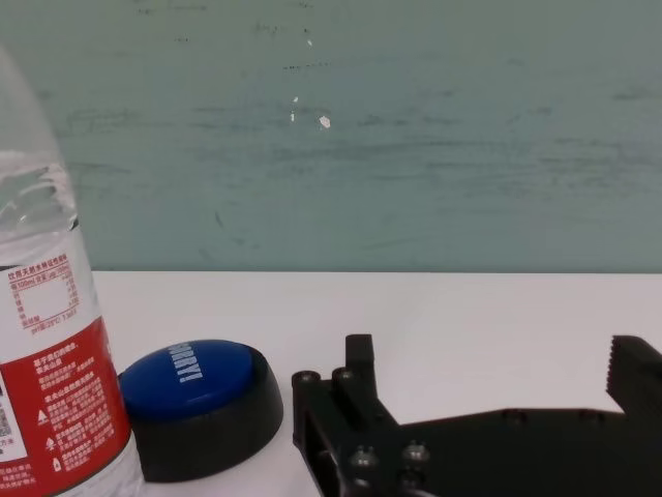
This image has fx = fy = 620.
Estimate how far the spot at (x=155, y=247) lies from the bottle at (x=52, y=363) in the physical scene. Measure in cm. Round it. 36 centimetres
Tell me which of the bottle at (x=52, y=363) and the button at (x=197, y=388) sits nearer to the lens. the bottle
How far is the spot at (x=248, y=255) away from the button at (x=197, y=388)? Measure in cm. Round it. 27 centimetres
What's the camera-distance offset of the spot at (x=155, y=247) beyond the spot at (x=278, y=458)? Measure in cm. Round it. 27 centimetres
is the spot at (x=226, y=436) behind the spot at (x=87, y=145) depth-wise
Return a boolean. false
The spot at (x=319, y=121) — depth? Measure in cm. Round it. 49 centimetres
